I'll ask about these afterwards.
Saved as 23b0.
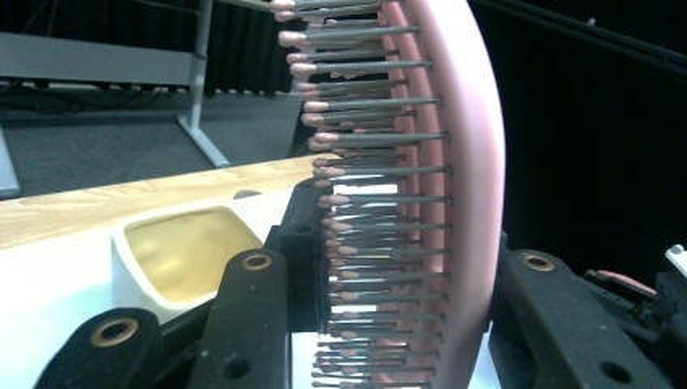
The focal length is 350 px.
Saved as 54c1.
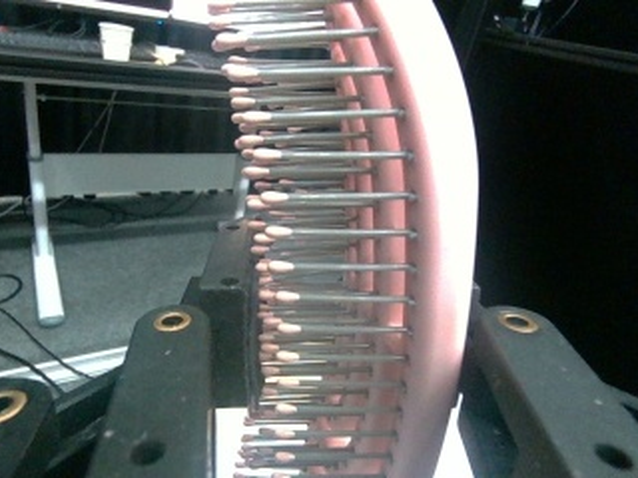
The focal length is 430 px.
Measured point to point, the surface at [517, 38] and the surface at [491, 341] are 1.31 meters apart.
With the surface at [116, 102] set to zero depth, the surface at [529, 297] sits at -0.35 meters.
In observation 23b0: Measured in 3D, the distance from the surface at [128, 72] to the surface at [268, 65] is 1.03 meters.
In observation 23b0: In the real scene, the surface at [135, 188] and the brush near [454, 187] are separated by 0.46 meters, point to point.
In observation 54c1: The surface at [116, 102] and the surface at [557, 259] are 1.50 meters apart.
